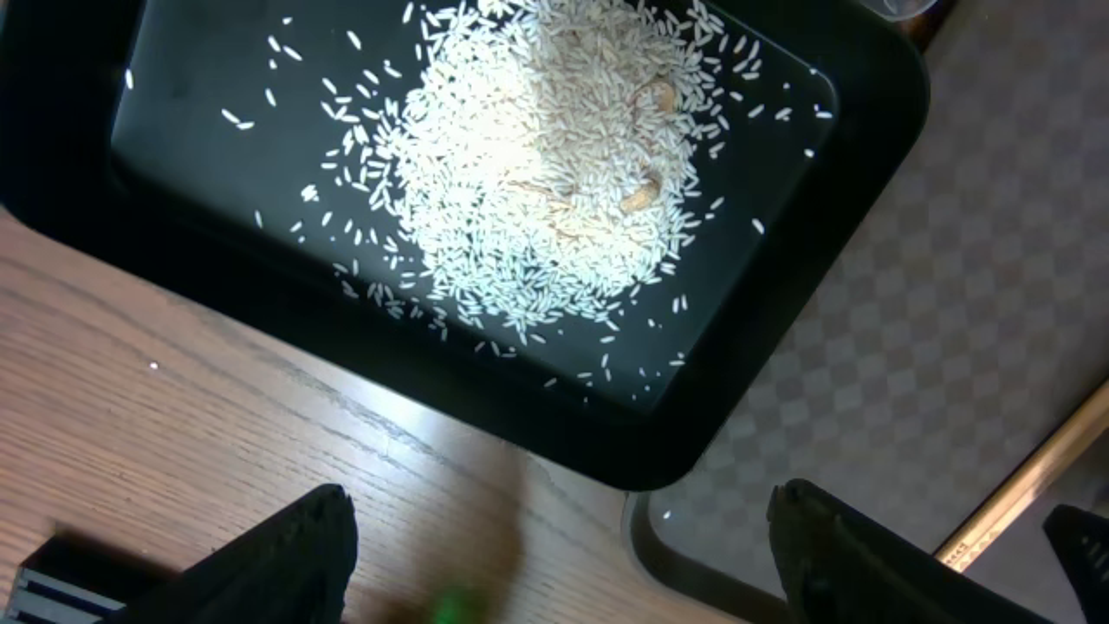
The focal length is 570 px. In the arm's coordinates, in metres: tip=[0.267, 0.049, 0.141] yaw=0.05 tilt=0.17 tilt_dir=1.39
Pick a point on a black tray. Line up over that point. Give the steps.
Black tray: pixel (151, 208)
Spot straight below the gripper: (543, 291)
Error right in the image ≈ -0.158 m
Error up in the image ≈ 0.034 m
Image right, in the arm's axes = (cos(yaw), sin(yaw)) = (cos(0.05), sin(0.05)) = (0.999, 0.050)
Image up, in the arm's axes = (-sin(yaw), cos(yaw)) = (-0.050, 0.999)
Move = error right * image right + error up * image up = -0.158 * (0.999, 0.050) + 0.034 * (-0.050, 0.999) = (-0.160, 0.026) m
Goal = tip + move = (0.267, 0.049) + (-0.160, 0.026) = (0.107, 0.075) m
Length of the move = sqrt((-0.160)^2 + 0.026^2) = 0.162 m
Already lined up (within 0.02 m)? 0.162 >= 0.02, so no
